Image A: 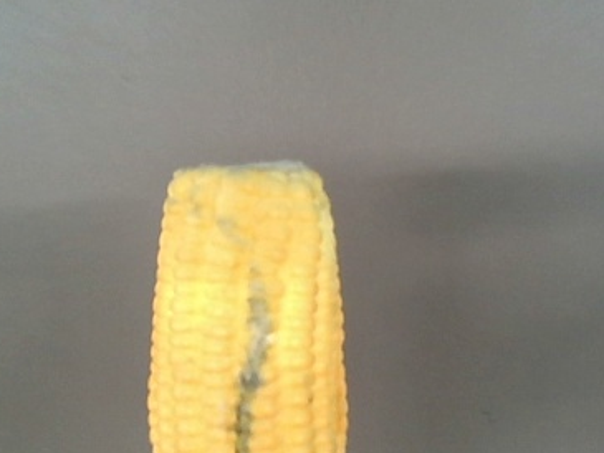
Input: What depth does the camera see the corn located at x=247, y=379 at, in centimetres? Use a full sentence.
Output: Seen from the camera, the corn located at x=247, y=379 lies at a depth of 14.2 centimetres.
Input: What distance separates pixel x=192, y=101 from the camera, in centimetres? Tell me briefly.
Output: Pixel x=192, y=101 appears at a camera distance of 27.3 centimetres.
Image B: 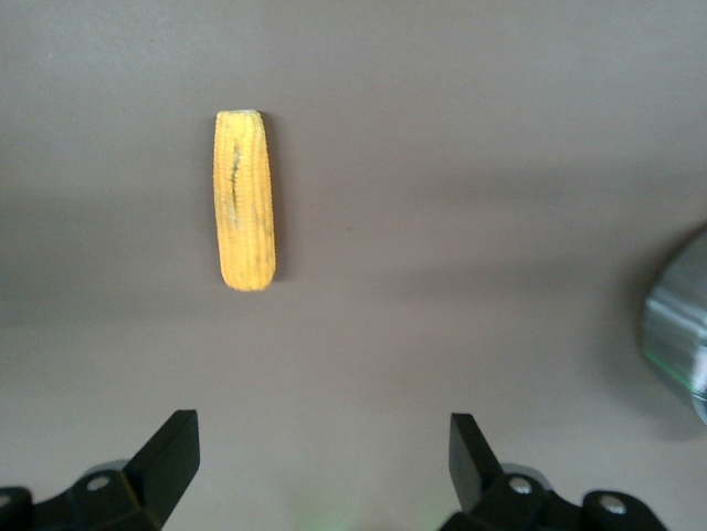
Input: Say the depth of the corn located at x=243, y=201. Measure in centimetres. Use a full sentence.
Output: The corn located at x=243, y=201 is at a depth of 35.0 centimetres.
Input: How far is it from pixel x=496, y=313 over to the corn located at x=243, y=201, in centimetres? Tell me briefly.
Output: Pixel x=496, y=313 and the corn located at x=243, y=201 are 27.6 centimetres apart.
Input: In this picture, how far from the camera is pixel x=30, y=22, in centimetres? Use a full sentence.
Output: From the viewpoint of this photo, pixel x=30, y=22 is 34.3 centimetres away.
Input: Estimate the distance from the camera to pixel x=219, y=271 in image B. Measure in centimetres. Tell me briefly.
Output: The depth of pixel x=219, y=271 in image B is 42.4 centimetres.
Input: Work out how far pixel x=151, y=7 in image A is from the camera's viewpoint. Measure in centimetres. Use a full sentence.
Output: Looking through the camera, pixel x=151, y=7 in image A is about 26.6 centimetres away.
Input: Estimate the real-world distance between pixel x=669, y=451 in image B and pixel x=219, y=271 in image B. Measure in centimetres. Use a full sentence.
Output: A string stretched from pixel x=669, y=451 in image B to pixel x=219, y=271 in image B would measure 57.2 centimetres.
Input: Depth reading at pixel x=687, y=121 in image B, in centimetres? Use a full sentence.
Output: Pixel x=687, y=121 in image B appears at a camera distance of 37.6 centimetres.
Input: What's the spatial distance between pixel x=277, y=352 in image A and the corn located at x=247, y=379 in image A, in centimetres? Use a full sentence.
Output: The segment joining pixel x=277, y=352 in image A and the corn located at x=247, y=379 in image A has a length of 0.9 centimetres.
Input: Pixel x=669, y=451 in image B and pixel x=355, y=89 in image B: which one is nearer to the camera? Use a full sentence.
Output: Out of pixel x=669, y=451 in image B and pixel x=355, y=89 in image B, closest to the camera is pixel x=355, y=89 in image B.
